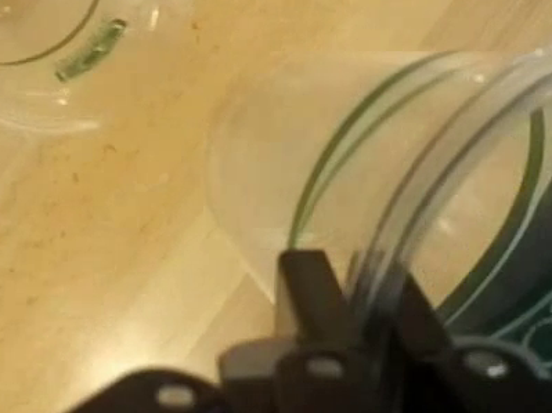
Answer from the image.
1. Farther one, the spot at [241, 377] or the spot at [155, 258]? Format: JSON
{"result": "spot at [155, 258]"}
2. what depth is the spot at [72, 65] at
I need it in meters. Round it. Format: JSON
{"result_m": 0.45}
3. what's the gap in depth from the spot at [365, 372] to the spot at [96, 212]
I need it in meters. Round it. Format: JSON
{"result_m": 0.34}
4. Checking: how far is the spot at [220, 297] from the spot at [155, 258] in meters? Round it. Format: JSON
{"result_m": 0.04}
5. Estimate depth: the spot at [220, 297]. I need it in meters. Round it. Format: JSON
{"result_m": 0.51}
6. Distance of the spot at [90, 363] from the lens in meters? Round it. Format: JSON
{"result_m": 0.49}
